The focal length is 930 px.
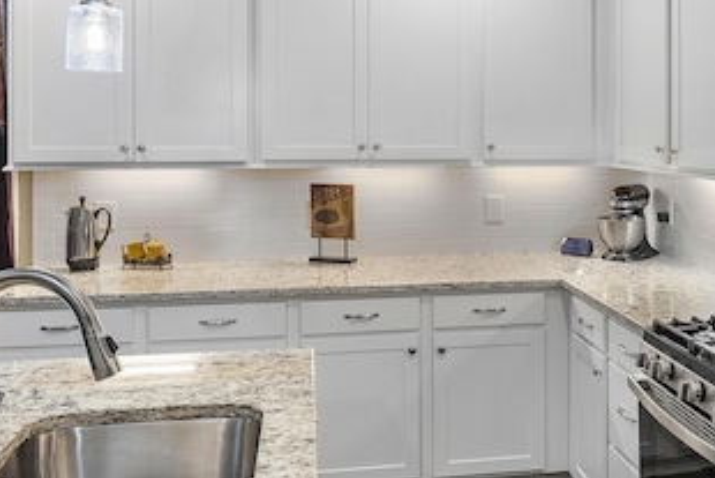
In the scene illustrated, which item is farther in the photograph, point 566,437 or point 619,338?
point 566,437

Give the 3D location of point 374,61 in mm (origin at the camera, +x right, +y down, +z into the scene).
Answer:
(78, -732, 3854)

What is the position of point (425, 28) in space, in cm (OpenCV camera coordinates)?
(29, -88, 388)

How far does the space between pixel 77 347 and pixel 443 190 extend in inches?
66.6

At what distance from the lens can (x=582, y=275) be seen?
364 cm

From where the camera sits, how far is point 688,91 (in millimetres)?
3131

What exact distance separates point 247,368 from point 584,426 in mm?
1713

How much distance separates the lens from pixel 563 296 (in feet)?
11.9

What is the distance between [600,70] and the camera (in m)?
3.95

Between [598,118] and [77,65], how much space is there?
2.43 metres

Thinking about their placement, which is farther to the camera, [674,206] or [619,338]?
[674,206]

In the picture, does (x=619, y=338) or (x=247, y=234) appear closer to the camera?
(x=619, y=338)

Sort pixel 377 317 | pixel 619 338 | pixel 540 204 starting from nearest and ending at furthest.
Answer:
pixel 619 338, pixel 377 317, pixel 540 204

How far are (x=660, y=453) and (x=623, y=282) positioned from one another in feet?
3.54

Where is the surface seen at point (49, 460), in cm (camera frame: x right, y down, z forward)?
(-58, 42, 184)

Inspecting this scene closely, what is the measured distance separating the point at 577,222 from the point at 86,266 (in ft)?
7.13

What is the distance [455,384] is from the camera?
11.9 feet

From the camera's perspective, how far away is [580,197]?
429cm

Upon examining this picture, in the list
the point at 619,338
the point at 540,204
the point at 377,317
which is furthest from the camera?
the point at 540,204

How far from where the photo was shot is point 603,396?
3.19m

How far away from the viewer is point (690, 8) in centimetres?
310

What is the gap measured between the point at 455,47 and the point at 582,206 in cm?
100

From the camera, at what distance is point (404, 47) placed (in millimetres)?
3868
